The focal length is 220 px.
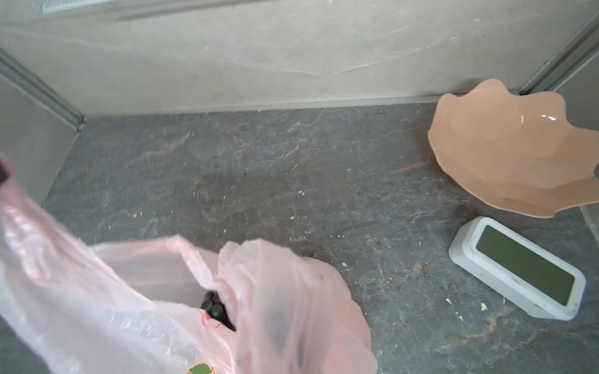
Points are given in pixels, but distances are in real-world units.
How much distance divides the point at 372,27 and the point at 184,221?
0.510 metres

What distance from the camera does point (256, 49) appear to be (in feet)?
1.468

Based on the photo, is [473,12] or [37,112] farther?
[37,112]

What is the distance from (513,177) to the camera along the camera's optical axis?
1.415ft

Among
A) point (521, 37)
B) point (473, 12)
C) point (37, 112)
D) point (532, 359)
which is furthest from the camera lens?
point (37, 112)

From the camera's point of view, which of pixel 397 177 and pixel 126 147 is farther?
pixel 126 147

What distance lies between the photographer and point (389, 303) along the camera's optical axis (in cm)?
36.6

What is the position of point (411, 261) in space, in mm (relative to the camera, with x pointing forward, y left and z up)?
(390, -188, -119)

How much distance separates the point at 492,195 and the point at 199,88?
0.642 meters

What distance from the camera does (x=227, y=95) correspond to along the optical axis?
0.550m

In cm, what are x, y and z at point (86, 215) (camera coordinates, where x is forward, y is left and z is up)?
(46.7, 49.2, -6.0)

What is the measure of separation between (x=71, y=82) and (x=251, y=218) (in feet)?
1.936

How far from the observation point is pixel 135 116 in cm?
57.7

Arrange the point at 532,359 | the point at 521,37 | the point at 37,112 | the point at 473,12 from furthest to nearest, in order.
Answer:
the point at 37,112 → the point at 521,37 → the point at 473,12 → the point at 532,359

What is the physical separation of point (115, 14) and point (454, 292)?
0.753m

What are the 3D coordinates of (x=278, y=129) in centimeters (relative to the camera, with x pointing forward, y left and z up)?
(51.9, 5.2, 12.8)

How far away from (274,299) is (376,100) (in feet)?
1.626

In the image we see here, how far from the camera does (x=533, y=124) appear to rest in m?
0.437

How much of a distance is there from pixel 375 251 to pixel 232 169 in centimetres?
33.2

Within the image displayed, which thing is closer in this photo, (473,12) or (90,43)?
(473,12)

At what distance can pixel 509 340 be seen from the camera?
0.342m

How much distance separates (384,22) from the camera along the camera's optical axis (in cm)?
40.5

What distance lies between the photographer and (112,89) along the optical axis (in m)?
0.535
